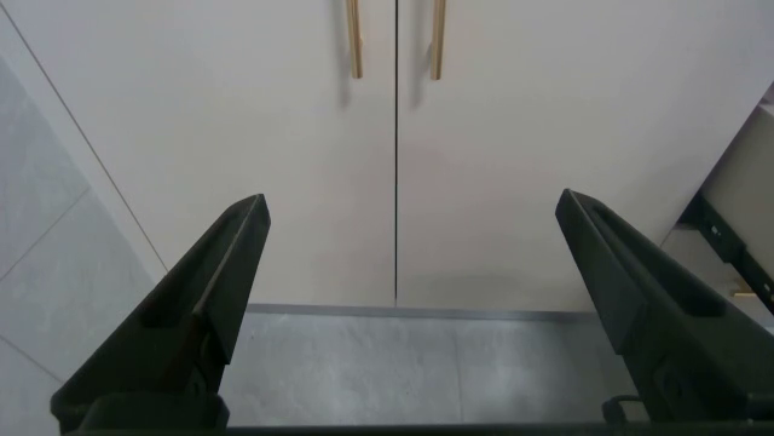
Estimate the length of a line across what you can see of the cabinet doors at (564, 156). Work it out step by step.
Real size ≈ 39.6 cm
Endpoints: (399, 156), (720, 156)
Apparent size = 720 - 399 = 321 px
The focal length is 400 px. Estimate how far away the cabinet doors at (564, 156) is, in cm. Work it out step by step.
Distance from the camera = focal length · real size / apparent size = 400 · 39.6 / 321 = 49.3 cm
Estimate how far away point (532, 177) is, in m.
0.52
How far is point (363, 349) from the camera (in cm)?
82.3
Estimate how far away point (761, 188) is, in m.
0.45
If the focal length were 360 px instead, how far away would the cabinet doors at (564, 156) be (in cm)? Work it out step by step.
Distance from the camera = focal length · real size / apparent size = 360 · 39.6 / 321 = 44.4 cm
